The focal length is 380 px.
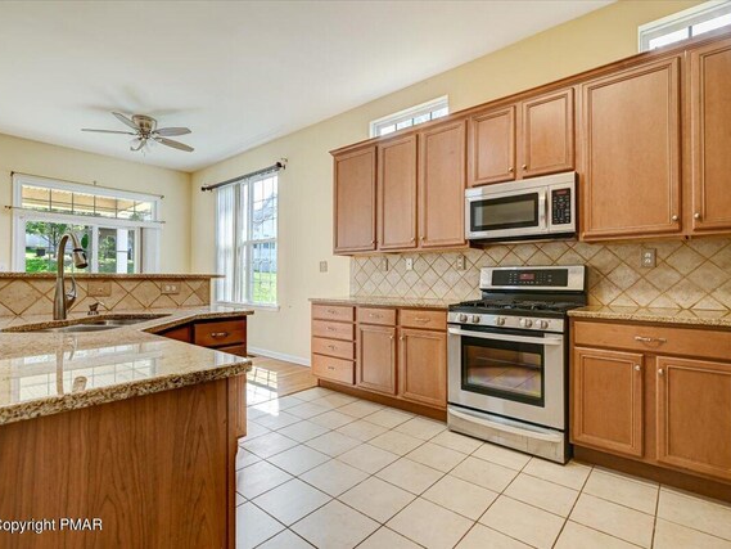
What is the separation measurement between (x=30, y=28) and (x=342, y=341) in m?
3.52

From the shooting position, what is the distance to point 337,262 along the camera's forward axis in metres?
4.38

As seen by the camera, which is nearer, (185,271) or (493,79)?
(493,79)

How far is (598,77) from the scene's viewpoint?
2.47 meters

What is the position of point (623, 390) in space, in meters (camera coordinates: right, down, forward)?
(1.43, 0.64, 2.18)

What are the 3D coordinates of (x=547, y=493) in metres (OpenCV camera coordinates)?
(0.95, 1.14, 2.03)

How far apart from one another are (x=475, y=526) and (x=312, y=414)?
163cm

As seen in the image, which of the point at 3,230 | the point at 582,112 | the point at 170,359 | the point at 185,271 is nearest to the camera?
the point at 170,359

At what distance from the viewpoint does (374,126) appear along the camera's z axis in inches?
163

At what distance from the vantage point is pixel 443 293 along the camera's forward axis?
3.48m

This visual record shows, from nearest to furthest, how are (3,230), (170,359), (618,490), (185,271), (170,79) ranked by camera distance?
(170,359)
(618,490)
(170,79)
(3,230)
(185,271)

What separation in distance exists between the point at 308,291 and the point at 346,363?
1.41 meters

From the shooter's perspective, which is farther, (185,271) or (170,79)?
(185,271)

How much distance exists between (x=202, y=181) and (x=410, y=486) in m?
6.05

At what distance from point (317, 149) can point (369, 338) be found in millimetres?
2518

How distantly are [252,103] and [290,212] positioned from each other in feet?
4.43

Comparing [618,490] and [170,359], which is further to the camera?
[618,490]

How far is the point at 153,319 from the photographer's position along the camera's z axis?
6.77 ft

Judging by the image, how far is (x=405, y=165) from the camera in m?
3.43

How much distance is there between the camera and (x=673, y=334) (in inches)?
80.4

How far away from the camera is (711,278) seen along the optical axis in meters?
2.36

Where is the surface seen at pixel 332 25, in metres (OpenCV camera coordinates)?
(-0.26, -1.88, 2.86)

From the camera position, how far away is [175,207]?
6.50 meters
